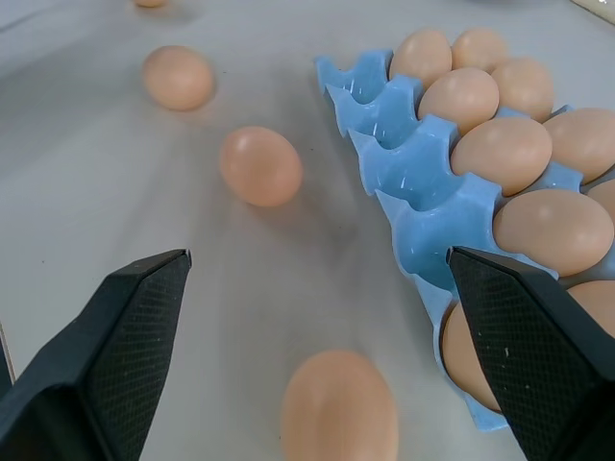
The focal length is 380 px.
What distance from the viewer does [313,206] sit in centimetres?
21.6

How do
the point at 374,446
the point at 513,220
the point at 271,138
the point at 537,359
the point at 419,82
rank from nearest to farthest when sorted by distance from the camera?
the point at 537,359
the point at 374,446
the point at 513,220
the point at 271,138
the point at 419,82

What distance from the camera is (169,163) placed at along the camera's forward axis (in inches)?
9.12

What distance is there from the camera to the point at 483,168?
18.3cm

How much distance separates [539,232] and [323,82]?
0.528 feet

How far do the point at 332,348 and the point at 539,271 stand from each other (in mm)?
104

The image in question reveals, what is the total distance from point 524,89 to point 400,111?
0.072 m

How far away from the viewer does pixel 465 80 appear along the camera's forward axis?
20.8 centimetres

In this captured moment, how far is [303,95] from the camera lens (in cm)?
28.1

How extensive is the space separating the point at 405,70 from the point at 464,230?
0.121 metres

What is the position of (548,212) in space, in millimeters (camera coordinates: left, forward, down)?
(-105, 161, -7)

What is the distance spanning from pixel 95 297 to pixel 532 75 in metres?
0.252

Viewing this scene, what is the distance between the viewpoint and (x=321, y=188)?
0.225 metres

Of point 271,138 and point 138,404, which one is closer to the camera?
point 138,404

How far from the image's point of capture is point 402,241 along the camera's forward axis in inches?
6.83

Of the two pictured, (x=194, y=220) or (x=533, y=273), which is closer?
(x=533, y=273)

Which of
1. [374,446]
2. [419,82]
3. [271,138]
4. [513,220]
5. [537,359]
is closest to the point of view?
[537,359]

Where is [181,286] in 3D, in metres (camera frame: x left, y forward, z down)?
(0.031, 0.096, 0.015)

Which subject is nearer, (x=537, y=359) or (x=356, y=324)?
(x=537, y=359)

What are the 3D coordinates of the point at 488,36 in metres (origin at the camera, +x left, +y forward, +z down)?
(-0.123, 0.249, -0.128)

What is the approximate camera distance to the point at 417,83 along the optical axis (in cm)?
23.3

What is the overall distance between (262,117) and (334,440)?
0.209 metres

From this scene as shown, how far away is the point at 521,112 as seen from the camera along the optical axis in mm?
215
